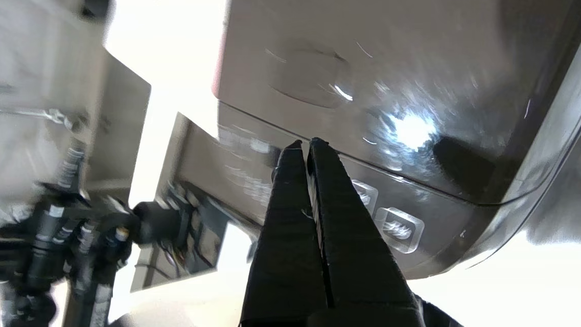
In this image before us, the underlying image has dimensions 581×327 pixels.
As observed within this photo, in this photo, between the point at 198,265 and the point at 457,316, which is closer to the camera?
the point at 457,316

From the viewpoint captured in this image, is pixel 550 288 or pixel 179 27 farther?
pixel 179 27

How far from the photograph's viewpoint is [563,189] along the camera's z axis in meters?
0.280

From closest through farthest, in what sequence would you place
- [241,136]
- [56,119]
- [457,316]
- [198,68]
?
[241,136], [457,316], [198,68], [56,119]

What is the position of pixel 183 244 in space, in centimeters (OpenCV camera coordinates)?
(-20.1, 15.3, 61.6)

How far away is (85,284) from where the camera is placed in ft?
1.696

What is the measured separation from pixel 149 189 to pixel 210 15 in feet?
1.470

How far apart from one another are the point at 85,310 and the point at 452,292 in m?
0.547

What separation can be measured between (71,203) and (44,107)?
0.820 m

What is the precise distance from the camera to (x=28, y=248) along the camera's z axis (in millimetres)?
471

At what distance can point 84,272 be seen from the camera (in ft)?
1.678

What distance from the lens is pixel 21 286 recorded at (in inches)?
18.51

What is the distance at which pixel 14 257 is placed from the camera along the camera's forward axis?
0.462m

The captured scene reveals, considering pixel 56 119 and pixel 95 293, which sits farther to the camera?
pixel 56 119

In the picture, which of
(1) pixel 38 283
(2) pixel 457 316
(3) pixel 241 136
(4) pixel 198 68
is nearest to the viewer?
(3) pixel 241 136

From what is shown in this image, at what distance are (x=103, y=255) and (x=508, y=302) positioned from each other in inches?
21.84

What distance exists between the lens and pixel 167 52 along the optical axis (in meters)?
0.719

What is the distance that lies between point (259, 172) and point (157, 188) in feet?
2.050

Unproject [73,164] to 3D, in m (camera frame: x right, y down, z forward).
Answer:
(-0.333, 0.001, 0.497)

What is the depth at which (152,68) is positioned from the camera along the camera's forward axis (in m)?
0.774

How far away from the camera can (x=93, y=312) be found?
1.753 feet

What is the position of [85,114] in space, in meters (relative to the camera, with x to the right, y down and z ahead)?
(-0.733, -0.174, 1.162)

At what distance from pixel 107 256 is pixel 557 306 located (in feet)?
1.932
